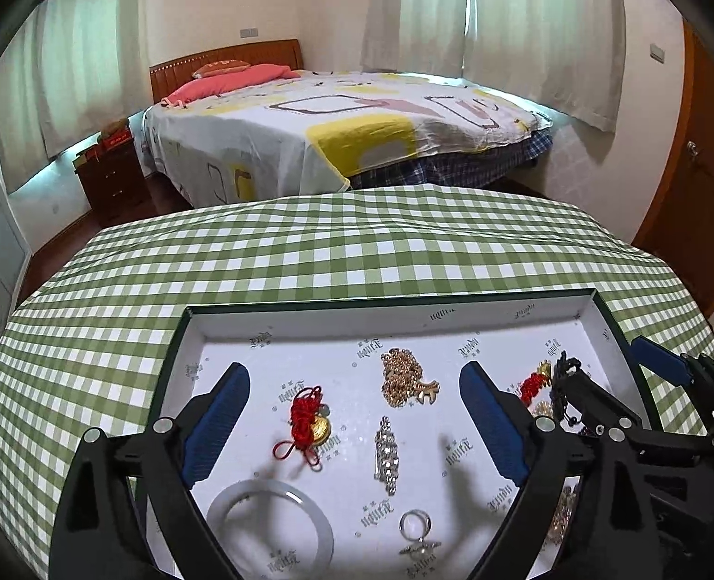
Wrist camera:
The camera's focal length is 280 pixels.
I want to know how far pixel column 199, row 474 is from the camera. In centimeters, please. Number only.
6

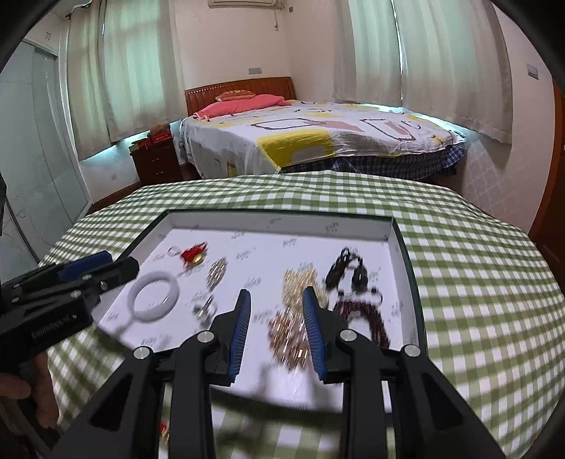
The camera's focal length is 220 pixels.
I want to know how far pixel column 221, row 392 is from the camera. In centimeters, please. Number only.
14

